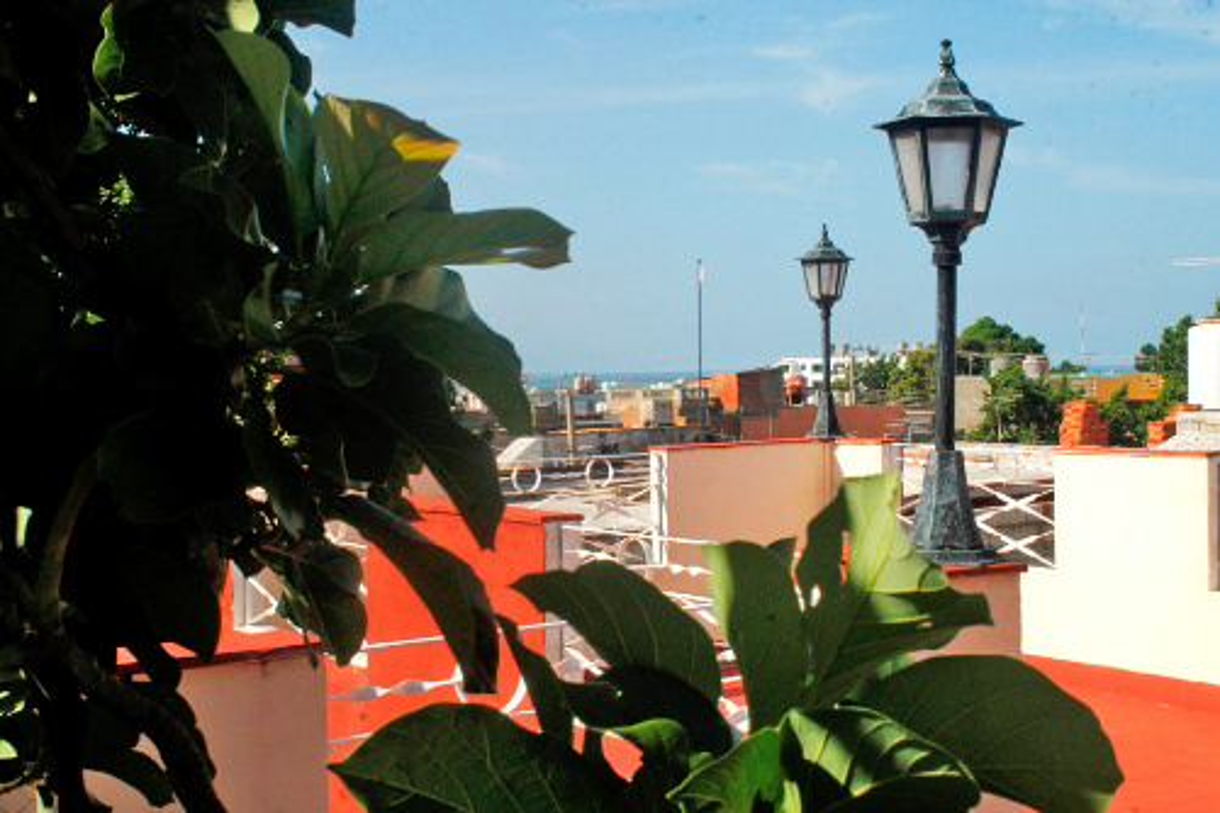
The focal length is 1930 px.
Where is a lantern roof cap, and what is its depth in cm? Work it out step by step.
Location: (948, 98)
Endpoints: (877, 125), (1019, 122)
Size in the image = √((1019 - 877)² + (125 - 122)²) = 142 px
Actual size ≈ 30.7 cm
Depth = focal length · actual size / size in the image = 1930 · 30.7 / 142 = 417.3 cm
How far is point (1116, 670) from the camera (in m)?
5.58
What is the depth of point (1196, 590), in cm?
540.5
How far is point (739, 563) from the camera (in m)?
1.85
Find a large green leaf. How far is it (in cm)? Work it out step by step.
Location: (872, 590)
Endpoints: (865, 675), (877, 475)
Size in the image = √((877 - 865)² + (675 - 475)²) = 200 px
Actual size ≈ 19.2 cm
Depth = focal length · actual size / size in the image = 1930 · 19.2 / 200 = 185.3 cm
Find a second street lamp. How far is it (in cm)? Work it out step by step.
Location: (946, 215)
Endpoints: (946, 40), (946, 561)
Size in the image = 561 - 40 = 521 px
Actual size ≈ 112.2 cm
Depth = focal length · actual size / size in the image = 1930 · 112.2 / 521 = 415.6 cm
